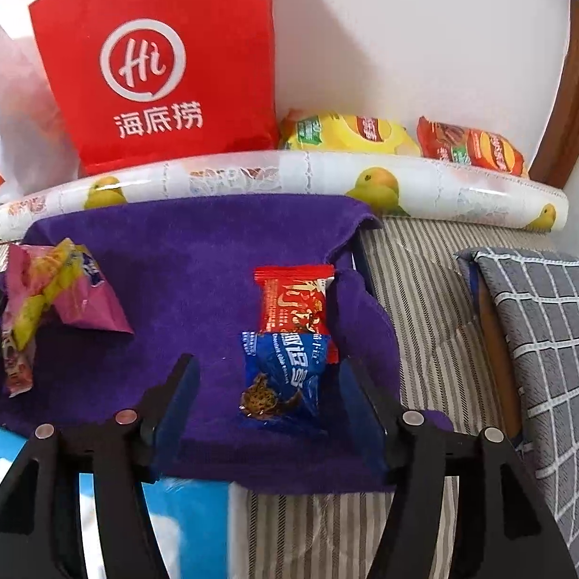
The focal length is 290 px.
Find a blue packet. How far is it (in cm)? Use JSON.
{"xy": [286, 366], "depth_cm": 15.6}
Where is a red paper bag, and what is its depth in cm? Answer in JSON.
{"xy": [159, 56], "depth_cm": 17.8}
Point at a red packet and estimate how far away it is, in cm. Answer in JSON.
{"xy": [294, 303], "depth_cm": 18.2}
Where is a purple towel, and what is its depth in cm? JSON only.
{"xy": [178, 263], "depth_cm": 23.4}
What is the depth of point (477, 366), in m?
0.17
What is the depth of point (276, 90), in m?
0.31
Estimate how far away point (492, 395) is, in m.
0.16
